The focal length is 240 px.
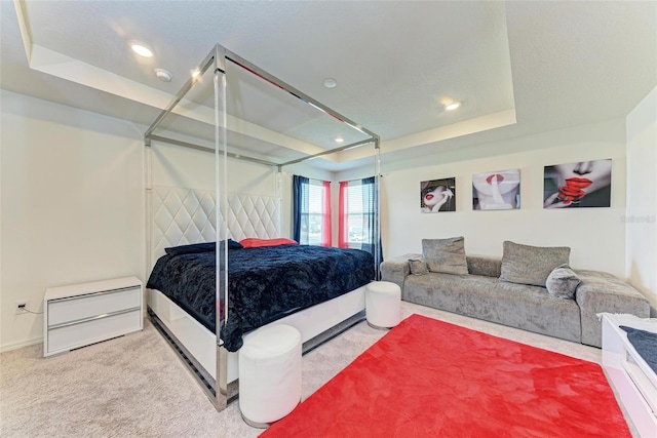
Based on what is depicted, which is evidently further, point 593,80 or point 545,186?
point 545,186

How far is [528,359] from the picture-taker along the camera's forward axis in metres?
2.10

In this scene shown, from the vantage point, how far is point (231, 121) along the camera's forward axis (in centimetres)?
335

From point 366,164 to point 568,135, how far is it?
3101 mm

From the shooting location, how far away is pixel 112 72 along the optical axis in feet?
7.55

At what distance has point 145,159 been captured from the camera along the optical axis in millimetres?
3092

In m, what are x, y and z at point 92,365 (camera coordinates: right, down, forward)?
(-1.99, 1.24, 2.03)

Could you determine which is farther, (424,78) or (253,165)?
(253,165)

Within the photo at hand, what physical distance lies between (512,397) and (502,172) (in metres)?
3.10

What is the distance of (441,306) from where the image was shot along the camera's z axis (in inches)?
126

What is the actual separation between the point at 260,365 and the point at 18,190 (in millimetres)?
2984

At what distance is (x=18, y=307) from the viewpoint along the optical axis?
7.62ft

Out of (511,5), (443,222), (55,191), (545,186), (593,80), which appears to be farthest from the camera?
(443,222)

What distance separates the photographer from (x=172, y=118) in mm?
2893

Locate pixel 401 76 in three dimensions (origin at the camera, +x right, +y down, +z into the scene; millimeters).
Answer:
(730, -1420, 2387)

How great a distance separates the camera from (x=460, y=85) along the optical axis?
101 inches

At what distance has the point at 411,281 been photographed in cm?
347

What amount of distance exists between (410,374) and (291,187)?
154 inches

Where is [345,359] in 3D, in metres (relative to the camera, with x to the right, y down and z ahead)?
(0.15, 1.24, 2.12)

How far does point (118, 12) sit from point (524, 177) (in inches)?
187

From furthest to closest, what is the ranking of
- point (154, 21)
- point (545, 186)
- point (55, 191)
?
point (545, 186) > point (55, 191) > point (154, 21)

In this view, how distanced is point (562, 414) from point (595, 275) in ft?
7.07

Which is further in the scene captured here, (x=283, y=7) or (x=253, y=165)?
(x=253, y=165)
